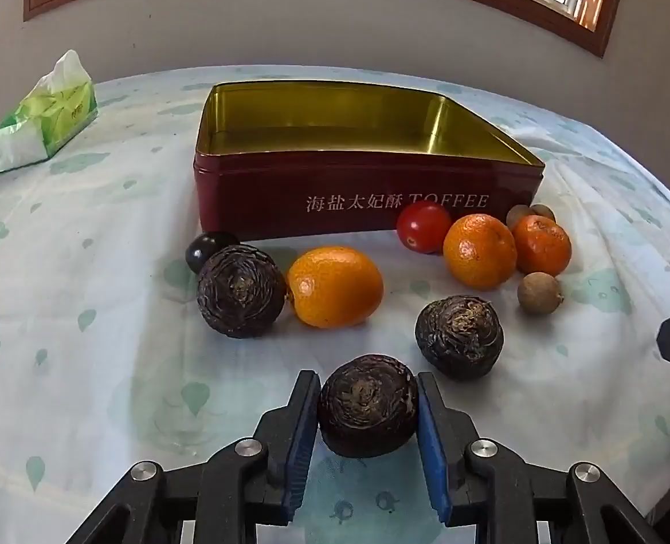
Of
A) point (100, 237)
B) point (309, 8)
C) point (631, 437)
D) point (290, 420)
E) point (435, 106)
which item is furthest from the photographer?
point (309, 8)

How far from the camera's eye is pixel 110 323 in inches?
5.54

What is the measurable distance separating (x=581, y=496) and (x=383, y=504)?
2.73 inches

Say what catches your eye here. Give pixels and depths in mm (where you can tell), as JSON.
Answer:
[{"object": "tabletop", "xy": [48, 303]}, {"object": "dark fruit", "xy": [367, 404], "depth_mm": 104}, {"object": "tissue pack", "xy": [48, 117]}, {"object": "red tin", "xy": [364, 186], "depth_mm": 190}]

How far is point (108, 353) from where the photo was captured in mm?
129

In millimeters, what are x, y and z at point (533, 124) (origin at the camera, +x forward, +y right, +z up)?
(539, 362, 282)

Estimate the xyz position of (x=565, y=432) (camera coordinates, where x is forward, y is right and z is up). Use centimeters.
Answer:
(11.9, 10.1, -7.0)

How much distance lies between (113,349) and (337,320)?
10.1cm

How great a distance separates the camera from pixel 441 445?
7.7 centimetres

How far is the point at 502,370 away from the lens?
0.143m

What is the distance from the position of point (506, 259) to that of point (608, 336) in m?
0.087

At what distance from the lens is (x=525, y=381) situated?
138mm

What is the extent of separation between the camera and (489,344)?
0.130 meters

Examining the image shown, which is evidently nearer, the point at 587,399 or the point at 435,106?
the point at 587,399

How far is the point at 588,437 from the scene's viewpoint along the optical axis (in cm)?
11.6

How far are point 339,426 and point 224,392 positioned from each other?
0.050 meters

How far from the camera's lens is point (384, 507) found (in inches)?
3.89

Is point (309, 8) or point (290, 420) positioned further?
point (309, 8)
